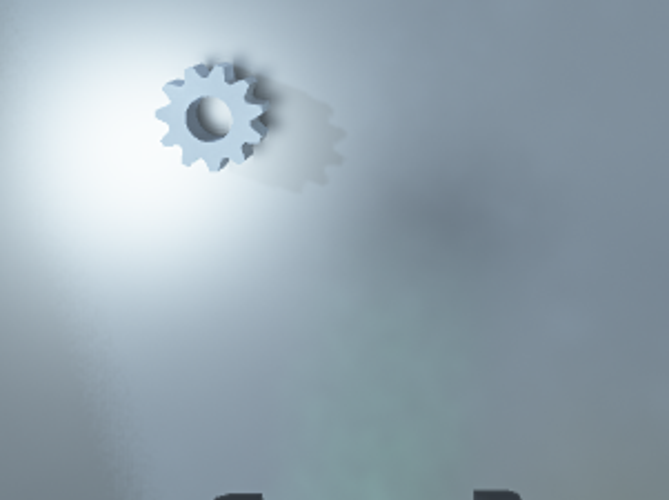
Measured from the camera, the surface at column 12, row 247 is 26 cm away.
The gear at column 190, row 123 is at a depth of 24 cm.
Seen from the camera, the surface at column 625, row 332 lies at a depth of 25 cm.
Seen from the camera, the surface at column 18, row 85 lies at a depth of 25 cm.
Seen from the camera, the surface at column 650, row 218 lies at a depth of 24 cm.
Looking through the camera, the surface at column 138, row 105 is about 25 cm away.
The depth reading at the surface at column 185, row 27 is 24 cm.
